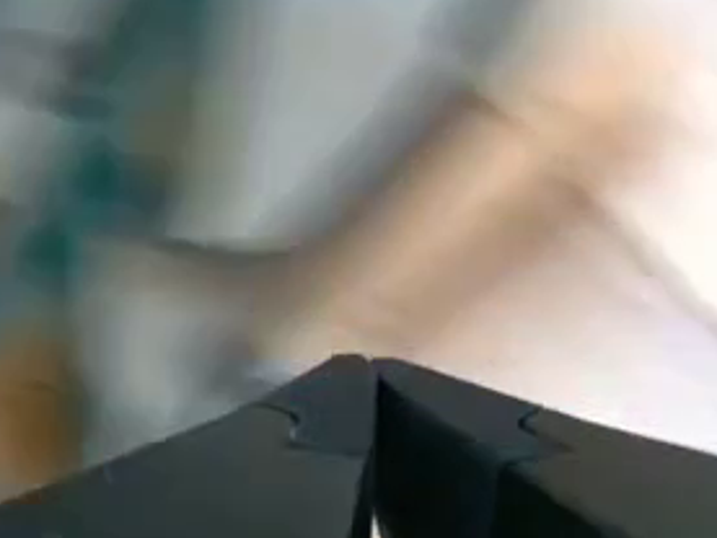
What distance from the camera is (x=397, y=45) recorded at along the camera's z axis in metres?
0.205

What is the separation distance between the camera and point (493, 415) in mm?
78

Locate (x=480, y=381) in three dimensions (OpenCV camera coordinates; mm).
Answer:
(24, 23, 175)

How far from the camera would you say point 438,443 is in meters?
0.076

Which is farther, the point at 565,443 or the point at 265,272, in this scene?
the point at 265,272

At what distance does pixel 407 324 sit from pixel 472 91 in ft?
0.187

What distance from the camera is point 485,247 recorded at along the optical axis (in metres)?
0.184

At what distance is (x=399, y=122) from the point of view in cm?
20.1

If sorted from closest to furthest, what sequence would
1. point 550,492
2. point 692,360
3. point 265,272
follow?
point 550,492, point 692,360, point 265,272

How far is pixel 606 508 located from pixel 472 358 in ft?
0.409

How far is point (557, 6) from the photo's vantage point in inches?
7.72

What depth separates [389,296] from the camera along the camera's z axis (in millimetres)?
188

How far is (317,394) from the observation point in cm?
8.5

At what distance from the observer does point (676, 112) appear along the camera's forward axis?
0.583 feet

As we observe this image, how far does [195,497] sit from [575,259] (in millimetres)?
137

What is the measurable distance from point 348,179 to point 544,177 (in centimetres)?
4.5

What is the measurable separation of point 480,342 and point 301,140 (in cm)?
6.5

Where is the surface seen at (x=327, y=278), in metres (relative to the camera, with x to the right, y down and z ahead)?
(-0.008, 0.002, 0.194)

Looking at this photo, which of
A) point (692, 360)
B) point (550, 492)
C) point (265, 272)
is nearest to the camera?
point (550, 492)

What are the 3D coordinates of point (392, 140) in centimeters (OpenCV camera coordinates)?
(0.8, -3.0, 20.0)

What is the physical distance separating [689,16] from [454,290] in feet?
0.252

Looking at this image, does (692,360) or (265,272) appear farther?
(265,272)
